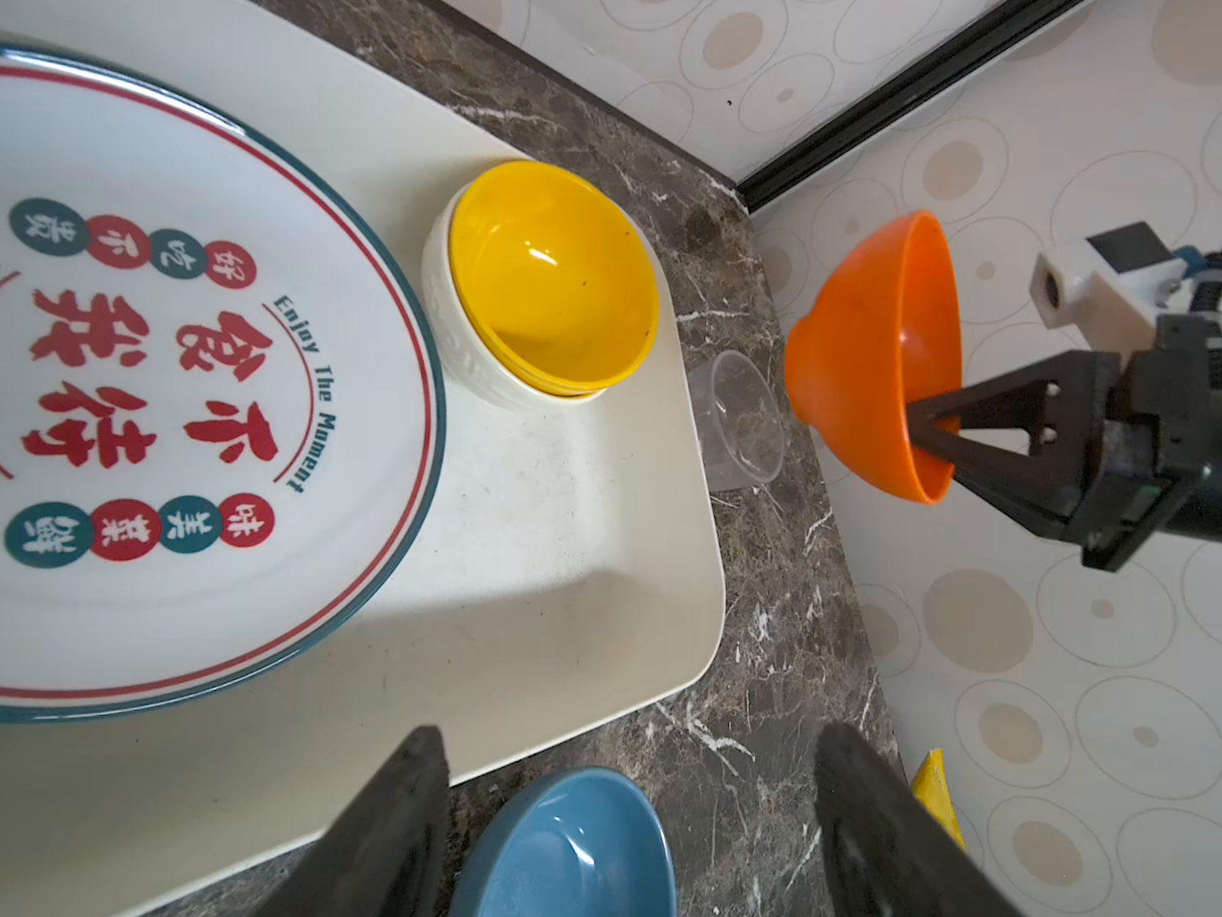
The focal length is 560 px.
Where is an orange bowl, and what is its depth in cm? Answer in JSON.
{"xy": [873, 350], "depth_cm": 20.6}
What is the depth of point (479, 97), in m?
0.390
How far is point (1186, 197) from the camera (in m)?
0.499
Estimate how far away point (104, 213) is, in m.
0.196
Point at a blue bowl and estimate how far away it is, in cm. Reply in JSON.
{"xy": [567, 871], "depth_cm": 27.6}
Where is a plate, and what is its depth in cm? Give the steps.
Location: (139, 426)
Edges: (140, 77), (140, 709)
Span in the image = 709 - 77 = 632 px
True span: about 19.7 cm
Distance from the camera = focal length * true span / span in the image = 560 * 19.7 / 632 = 17.5 cm
